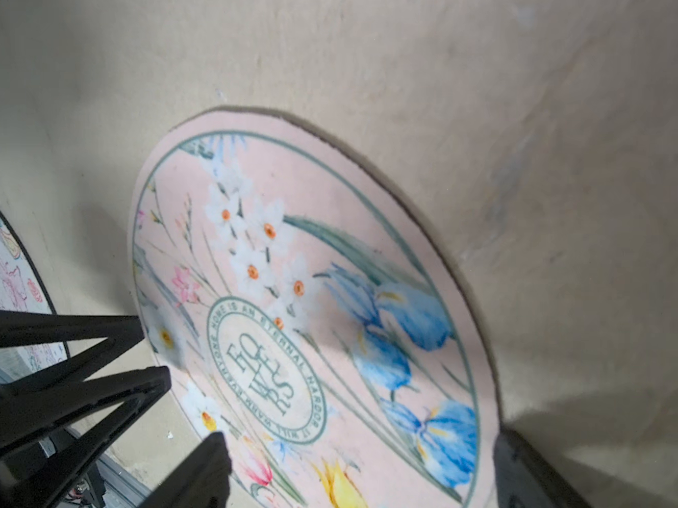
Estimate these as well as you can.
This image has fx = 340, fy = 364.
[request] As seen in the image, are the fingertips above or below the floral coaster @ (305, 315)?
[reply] below
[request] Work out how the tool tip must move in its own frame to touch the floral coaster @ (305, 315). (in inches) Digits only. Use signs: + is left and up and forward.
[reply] (0.8, 0.8, 1.3)
